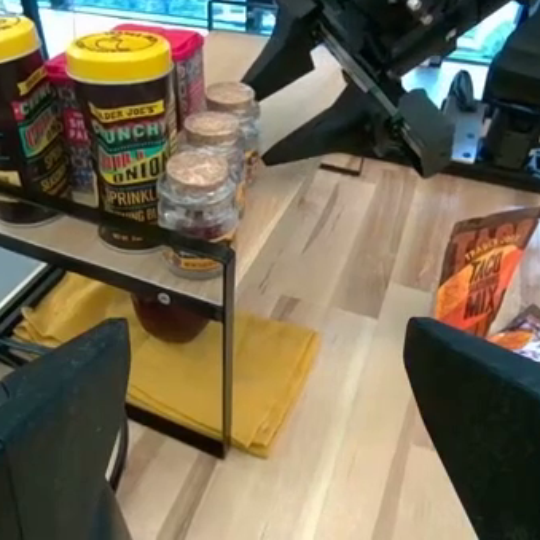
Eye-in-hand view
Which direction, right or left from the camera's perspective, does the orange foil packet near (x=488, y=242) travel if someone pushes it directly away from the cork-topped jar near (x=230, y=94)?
right
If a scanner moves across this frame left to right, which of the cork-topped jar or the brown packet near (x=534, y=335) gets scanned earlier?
the cork-topped jar
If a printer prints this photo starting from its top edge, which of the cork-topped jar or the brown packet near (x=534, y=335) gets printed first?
the cork-topped jar
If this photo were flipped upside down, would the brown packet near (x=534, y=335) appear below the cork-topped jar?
no
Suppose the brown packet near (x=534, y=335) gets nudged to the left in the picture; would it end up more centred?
yes
